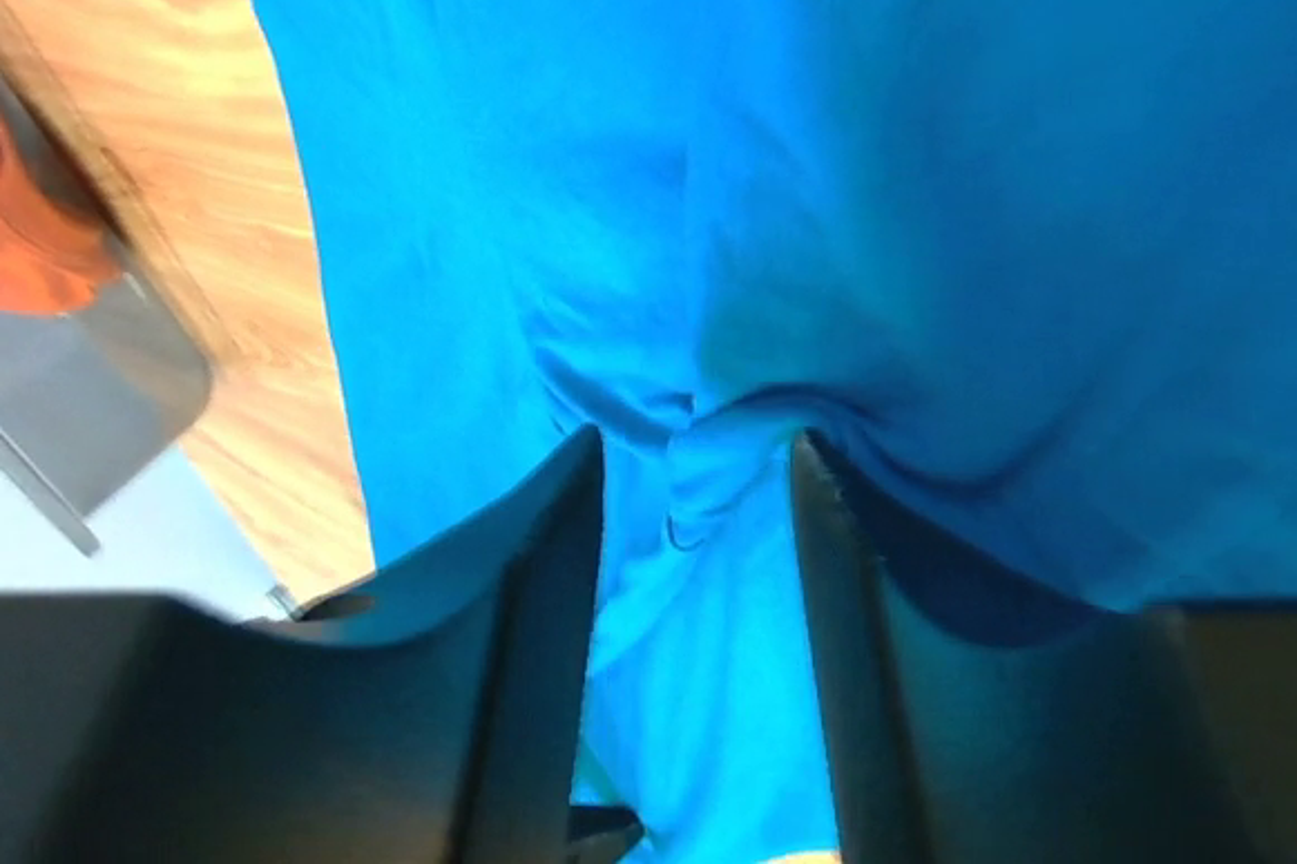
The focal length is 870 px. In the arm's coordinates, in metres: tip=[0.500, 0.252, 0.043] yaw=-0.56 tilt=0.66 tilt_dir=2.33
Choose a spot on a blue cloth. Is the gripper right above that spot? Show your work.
Blue cloth: pixel (974, 132)
Going straight down, the gripper lands at: (733, 407)
Error right in the picture ≈ 0.030 m
Error up in the picture ≈ 0.061 m
Picture right, in the arm's axes = (cos(yaw), sin(yaw)) = (cos(-0.56), sin(-0.56)) = (0.847, -0.531)
Picture up, in the arm's axes = (-sin(yaw), cos(yaw)) = (0.531, 0.847)
Move = error right × picture right + error up × picture up = 0.030 × (0.847, -0.531) + 0.061 × (0.531, 0.847) = (0.058, 0.036) m
Goal = tip + move = (0.500, 0.252) + (0.058, 0.036) = (0.558, 0.288) m
Length of the move = √(0.058² + 0.036²) = 0.068 m
Lined up (within 0.02 m)? 0.068 ≥ 0.02, so no
